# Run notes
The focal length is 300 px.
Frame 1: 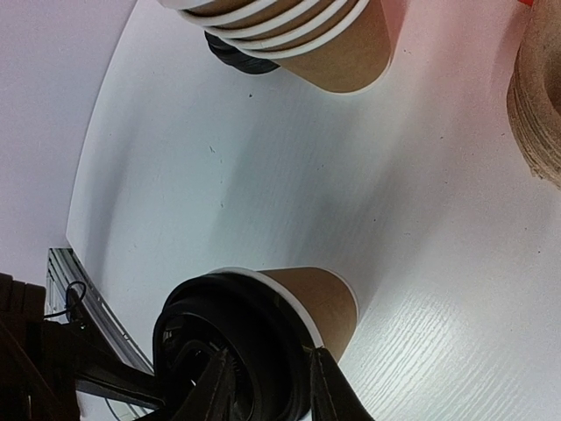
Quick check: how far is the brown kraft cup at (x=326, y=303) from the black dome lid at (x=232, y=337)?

It comes to 2.6 inches.

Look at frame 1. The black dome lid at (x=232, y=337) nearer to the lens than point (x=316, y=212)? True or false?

True.

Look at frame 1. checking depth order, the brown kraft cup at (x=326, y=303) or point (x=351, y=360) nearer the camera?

It looks like the brown kraft cup at (x=326, y=303) is nearer.

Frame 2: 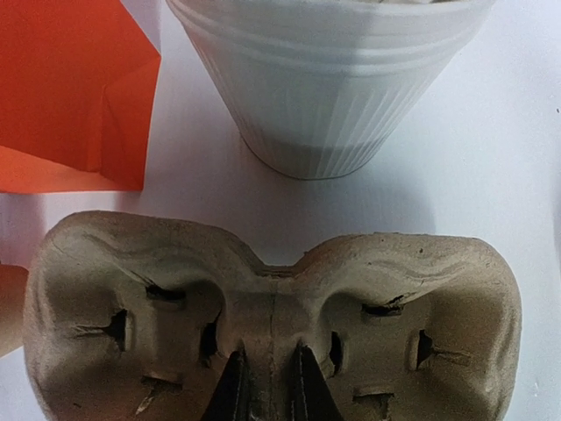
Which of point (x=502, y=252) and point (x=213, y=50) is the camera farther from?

Point (x=502, y=252) is deeper.

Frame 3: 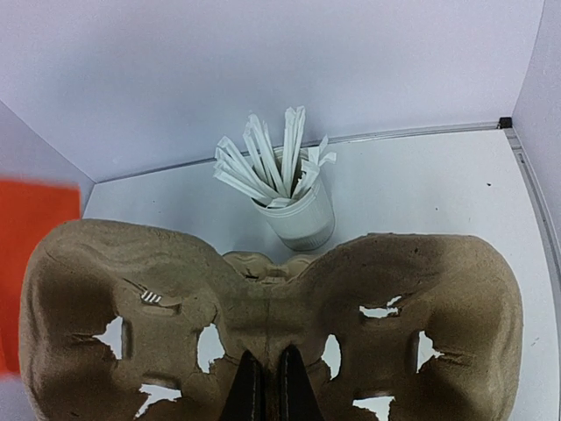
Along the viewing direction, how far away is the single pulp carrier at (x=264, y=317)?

That's 3.5 inches.

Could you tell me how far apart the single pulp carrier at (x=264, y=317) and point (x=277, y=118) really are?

The distance is about 21.7 inches.

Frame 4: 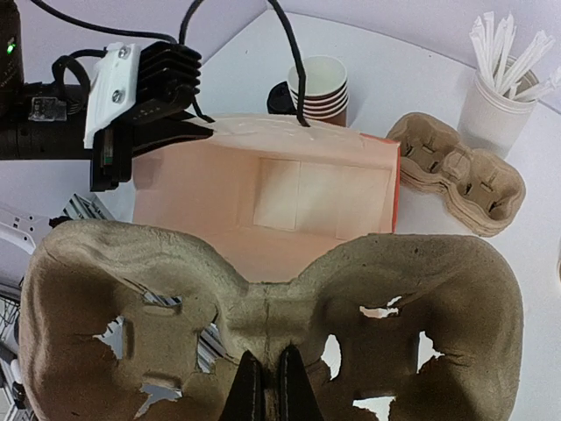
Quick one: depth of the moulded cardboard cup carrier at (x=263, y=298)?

Roughly 3.6 inches from the viewpoint.

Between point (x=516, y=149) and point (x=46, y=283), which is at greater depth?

Point (x=516, y=149), I'd say.

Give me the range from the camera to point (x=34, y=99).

5.8 inches, roughly.

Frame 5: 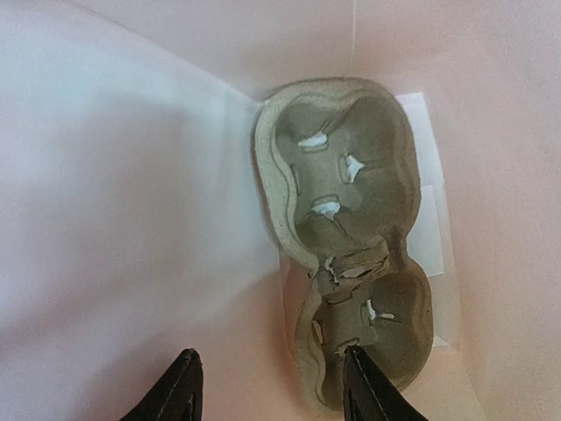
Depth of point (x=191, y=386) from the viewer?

I'd estimate 3.3 inches.

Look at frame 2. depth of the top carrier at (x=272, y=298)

3.6 inches.

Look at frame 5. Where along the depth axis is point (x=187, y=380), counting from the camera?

3.1 inches from the camera.

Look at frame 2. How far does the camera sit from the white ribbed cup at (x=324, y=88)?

The white ribbed cup at (x=324, y=88) sits about 2.8 inches away.

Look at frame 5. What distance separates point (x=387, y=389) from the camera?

Maybe 2.6 inches.

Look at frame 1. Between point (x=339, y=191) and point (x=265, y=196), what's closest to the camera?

The nearer one is point (x=339, y=191).

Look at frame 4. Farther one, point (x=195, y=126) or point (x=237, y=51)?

Probably point (x=237, y=51).

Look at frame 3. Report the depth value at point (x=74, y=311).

About 4.2 inches from the camera.

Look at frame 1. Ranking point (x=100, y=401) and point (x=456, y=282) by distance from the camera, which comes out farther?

Point (x=100, y=401) sits farther back.

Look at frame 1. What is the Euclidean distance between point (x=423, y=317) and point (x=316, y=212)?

About 4.1 inches.

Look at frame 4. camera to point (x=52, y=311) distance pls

3.9 inches or so.

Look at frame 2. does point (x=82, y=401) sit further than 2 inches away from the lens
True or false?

True.

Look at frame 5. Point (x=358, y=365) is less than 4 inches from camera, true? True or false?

True.

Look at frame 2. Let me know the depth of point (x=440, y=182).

I'd say 7.4 inches.

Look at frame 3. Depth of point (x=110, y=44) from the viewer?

17.0 inches.

